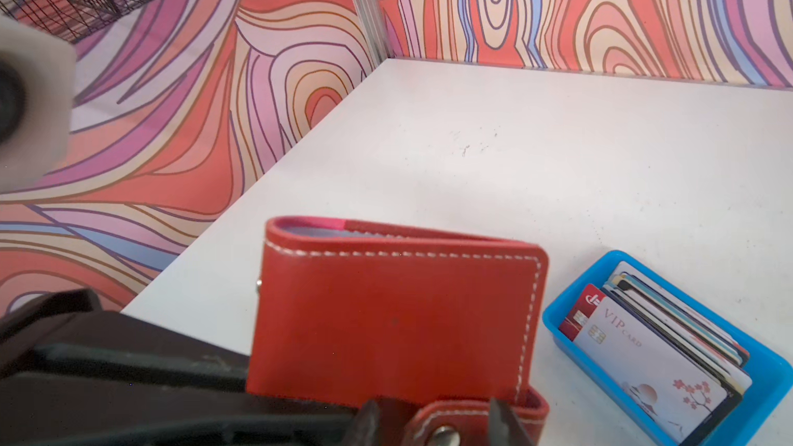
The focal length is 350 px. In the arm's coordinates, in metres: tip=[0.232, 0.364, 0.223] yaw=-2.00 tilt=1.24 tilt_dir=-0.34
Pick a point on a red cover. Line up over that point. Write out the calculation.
Red cover: at (402, 312)
Spot straight below the gripper: (424, 421)
Offset right in the picture ≈ 0.001 m
Offset up in the picture ≈ 0.017 m
Picture right, in the arm's axes = (cos(yaw), sin(yaw)) = (cos(-2.00), sin(-2.00)) = (-0.416, -0.909)
Picture up, in the arm's axes = (-sin(yaw), cos(yaw)) = (0.909, -0.416)
Move = offset right · picture right + offset up · picture up = 0.001 · (-0.416, -0.909) + 0.017 · (0.909, -0.416) = (0.015, -0.008) m
Goal = tip + move = (0.232, 0.364) + (0.015, -0.008) = (0.247, 0.356) m
Distance to move = √(0.015² + (-0.008)²) = 0.017 m
Lined up to begin with (within 0.02 m)? 0.017 < 0.02, so yes
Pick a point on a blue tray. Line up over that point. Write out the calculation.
Blue tray: at (768, 369)
Spot straight below the gripper: (424, 421)
Offset right in the picture ≈ 0.185 m
Offset up in the picture ≈ 0.058 m
Picture right, in the arm's axes = (cos(yaw), sin(yaw)) = (cos(-2.00), sin(-2.00)) = (-0.416, -0.909)
Picture up, in the arm's axes = (-sin(yaw), cos(yaw)) = (0.909, -0.416)
Move = offset right · picture right + offset up · picture up = 0.185 · (-0.416, -0.909) + 0.058 · (0.909, -0.416) = (-0.024, -0.192) m
Goal = tip + move = (0.232, 0.364) + (-0.024, -0.192) = (0.208, 0.172) m
Distance to move = √((-0.024)² + (-0.192)²) = 0.193 m
Lined up to begin with (within 0.02 m)? 0.193 ≥ 0.02, so no
